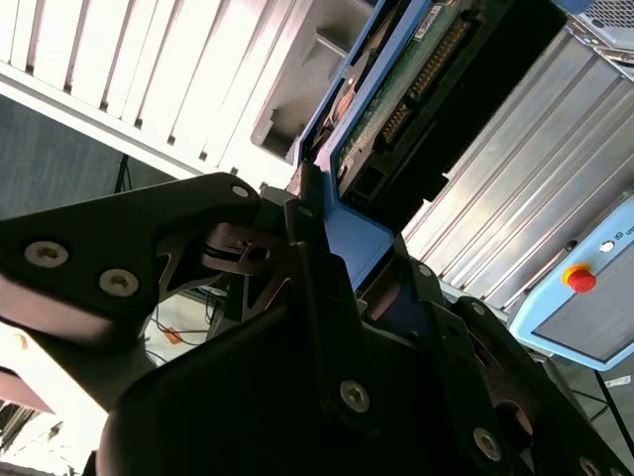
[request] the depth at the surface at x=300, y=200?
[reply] approx. 12.1 cm
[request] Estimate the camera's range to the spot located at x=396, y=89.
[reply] approx. 12.6 cm
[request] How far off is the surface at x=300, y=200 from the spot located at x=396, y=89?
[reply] approx. 4.8 cm
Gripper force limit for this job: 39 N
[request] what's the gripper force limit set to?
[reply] 39 N
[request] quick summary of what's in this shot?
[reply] A black robot gripper is at a blue-framed piece of electronics with a circuit board and connectors, above a ribbed metal surface, with a blue-edged panel off to the right.
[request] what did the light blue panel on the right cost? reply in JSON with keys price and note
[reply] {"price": null, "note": "can't tell the cost from a photo"}
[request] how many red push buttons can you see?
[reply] Just one
